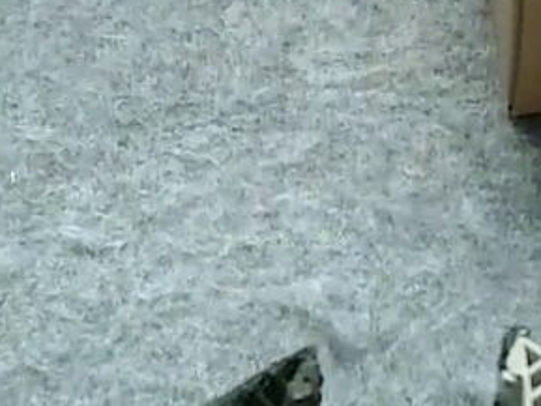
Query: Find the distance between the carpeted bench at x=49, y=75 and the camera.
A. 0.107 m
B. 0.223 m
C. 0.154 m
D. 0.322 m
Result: B
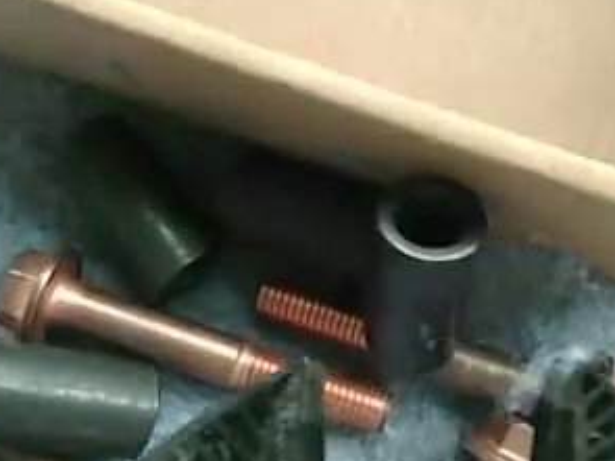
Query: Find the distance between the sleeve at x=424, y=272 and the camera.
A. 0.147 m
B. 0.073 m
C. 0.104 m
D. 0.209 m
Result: A
